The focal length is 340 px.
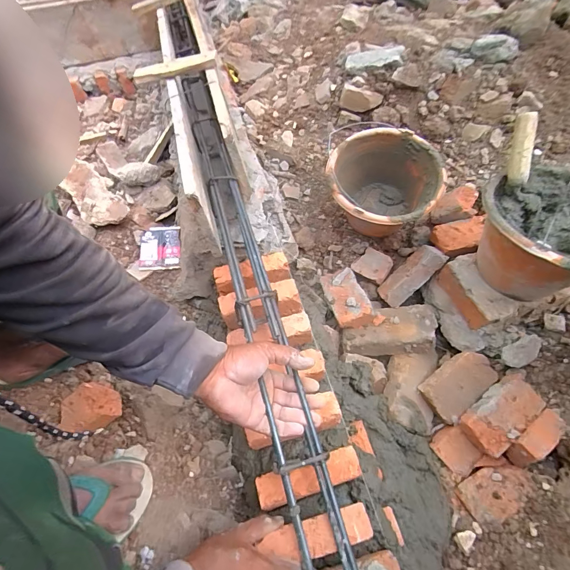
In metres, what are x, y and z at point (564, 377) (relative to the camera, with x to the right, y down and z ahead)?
(0.547, 0.180, 0.663)

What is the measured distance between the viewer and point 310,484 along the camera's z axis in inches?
19.35

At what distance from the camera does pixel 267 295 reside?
0.527 m

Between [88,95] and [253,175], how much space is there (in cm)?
83.6

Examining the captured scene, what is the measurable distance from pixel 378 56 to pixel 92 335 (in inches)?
39.76

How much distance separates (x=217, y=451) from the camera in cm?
60.8

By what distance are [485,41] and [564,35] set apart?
0.242 meters

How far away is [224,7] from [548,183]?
149.0cm

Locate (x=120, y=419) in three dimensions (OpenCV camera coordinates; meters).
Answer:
(-0.274, 0.224, 0.562)

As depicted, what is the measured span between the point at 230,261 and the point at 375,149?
1.656ft

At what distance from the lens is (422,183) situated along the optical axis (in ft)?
2.692

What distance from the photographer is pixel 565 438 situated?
62.6 centimetres

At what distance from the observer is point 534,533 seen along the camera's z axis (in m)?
0.571

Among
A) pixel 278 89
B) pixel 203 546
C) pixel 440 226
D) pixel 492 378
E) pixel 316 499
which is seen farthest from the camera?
pixel 278 89

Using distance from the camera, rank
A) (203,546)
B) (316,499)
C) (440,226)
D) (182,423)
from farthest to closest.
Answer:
(440,226), (182,423), (316,499), (203,546)

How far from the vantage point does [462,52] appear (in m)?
0.933

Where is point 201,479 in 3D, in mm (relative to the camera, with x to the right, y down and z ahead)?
(-140, 323, 563)

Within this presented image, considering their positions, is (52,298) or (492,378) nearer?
(52,298)

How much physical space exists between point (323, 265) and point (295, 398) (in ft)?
1.664

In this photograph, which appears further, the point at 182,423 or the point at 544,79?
the point at 544,79

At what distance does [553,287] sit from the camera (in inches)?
24.23

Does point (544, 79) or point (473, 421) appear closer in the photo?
point (473, 421)

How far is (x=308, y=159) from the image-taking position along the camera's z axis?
3.096ft
